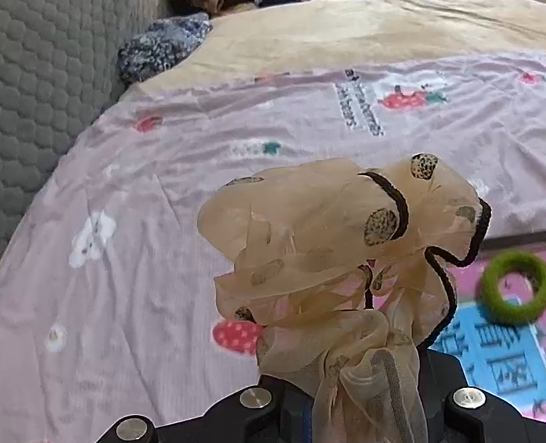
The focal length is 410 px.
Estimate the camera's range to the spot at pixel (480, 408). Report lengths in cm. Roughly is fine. 7 cm
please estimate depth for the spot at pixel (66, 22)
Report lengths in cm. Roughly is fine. 83 cm
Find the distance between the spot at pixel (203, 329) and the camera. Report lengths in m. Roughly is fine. 0.39 m
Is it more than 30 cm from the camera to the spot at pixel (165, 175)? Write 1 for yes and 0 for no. 1
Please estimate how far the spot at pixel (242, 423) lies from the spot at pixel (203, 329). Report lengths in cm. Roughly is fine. 33 cm
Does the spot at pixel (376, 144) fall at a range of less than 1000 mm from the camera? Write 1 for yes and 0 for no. 1
